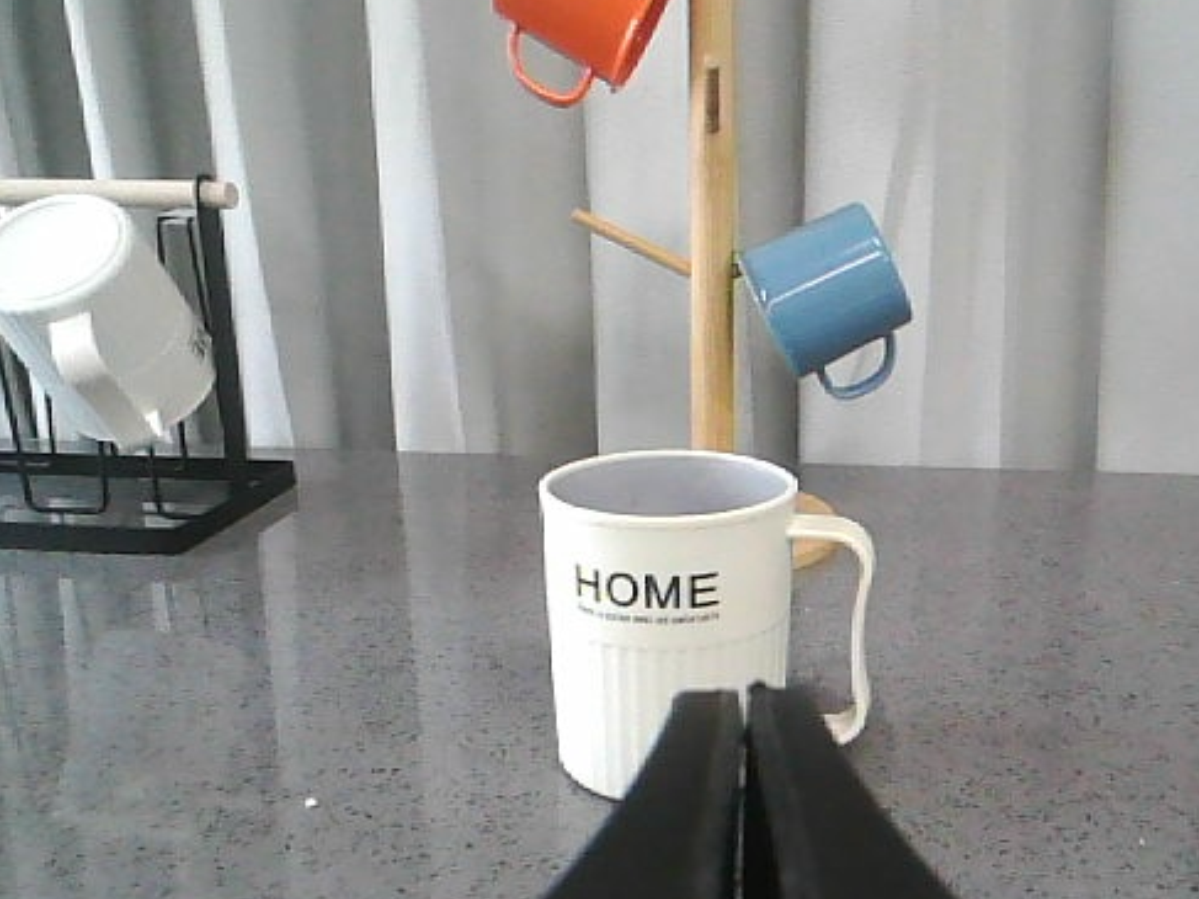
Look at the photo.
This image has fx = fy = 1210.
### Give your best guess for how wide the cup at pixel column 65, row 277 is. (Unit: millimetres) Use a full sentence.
Measured across, the cup at pixel column 65, row 277 comes to 77 millimetres.

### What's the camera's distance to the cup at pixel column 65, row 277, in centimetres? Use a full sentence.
In camera coordinates, the cup at pixel column 65, row 277 has a depth of 55.4 centimetres.

